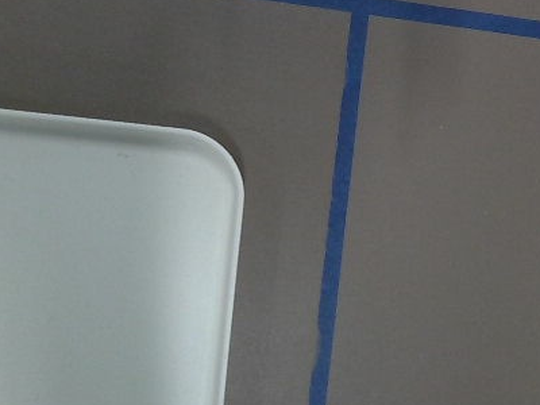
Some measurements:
**Question:** The surface at (299, 15) — depth, in cm? Digits only.
**Answer:** 33.4

**Question:** The surface at (255, 300) — depth, in cm? Digits only.
**Answer:** 35.0

**Question:** The surface at (278, 112) — depth, in cm? Digits only.
**Answer:** 34.0

**Question:** The surface at (246, 161) — depth, in cm? Digits only.
**Answer:** 34.2

